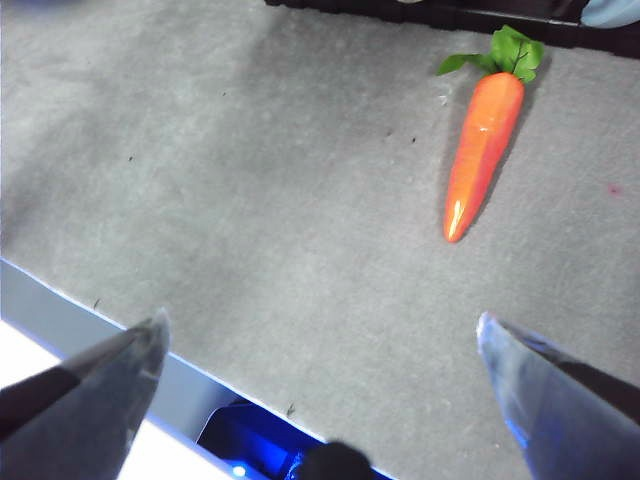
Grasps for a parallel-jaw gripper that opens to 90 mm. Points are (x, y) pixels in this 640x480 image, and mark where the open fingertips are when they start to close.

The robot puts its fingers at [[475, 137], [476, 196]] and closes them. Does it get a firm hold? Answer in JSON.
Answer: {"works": false, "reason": "too_narrow"}

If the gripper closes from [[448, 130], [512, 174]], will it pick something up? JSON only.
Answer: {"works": true}

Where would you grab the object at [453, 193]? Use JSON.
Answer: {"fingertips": [[443, 159], [511, 172]]}

